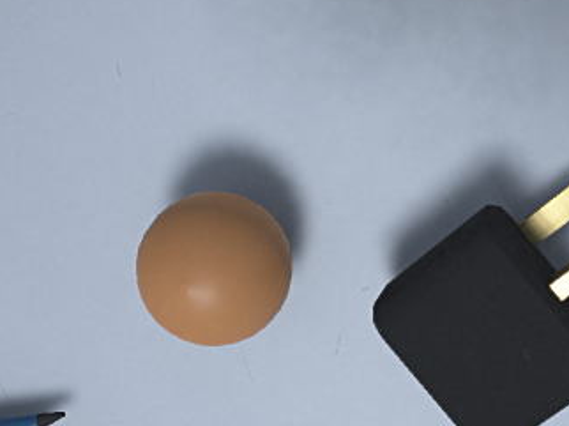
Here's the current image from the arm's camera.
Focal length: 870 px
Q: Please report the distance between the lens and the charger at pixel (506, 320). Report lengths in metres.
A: It's roughly 0.188 metres from the lens.
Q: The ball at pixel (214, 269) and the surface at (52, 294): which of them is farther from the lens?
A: The surface at (52, 294) is further away.
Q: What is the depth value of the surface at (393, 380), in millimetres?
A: The surface at (393, 380) sits about 232 millimetres away.
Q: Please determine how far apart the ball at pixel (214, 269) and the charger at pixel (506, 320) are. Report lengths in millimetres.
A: The distance is about 66 millimetres.
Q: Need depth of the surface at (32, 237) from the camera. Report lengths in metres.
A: Estimated at 0.255 metres.
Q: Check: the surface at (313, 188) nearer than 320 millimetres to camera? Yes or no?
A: Yes.
